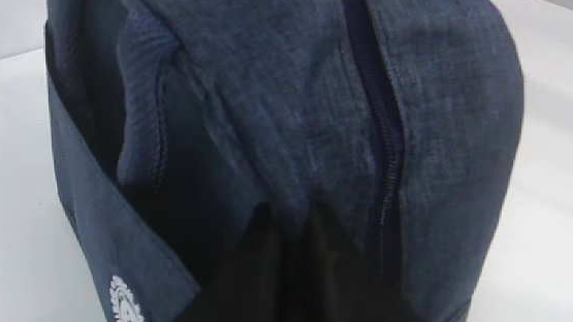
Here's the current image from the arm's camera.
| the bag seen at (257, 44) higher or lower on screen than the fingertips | Higher. |
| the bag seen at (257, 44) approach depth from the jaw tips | 1.2 cm. |
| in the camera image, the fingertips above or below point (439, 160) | Below. |
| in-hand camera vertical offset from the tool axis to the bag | Up 4.5 cm. |
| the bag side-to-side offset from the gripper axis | Left 0.8 cm. |
